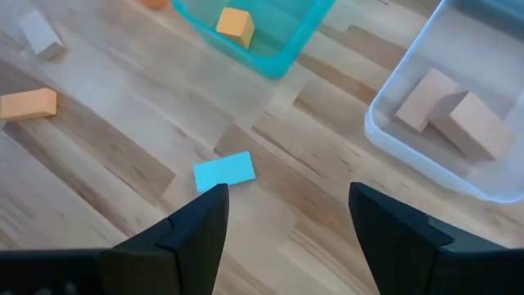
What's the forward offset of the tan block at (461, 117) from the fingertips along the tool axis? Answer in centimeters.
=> About 12.8 cm along the axis.
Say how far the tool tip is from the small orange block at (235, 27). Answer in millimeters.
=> 231 mm, roughly.
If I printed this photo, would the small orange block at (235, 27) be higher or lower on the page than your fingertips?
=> The small orange block at (235, 27) is higher in the photo.
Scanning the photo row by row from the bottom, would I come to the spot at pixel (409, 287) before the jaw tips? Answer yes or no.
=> Yes.
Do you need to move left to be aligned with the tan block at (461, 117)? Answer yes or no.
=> No.
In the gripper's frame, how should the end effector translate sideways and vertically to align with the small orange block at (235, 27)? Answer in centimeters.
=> It's 4.5 cm left and 7.7 cm up in the gripper's frame.
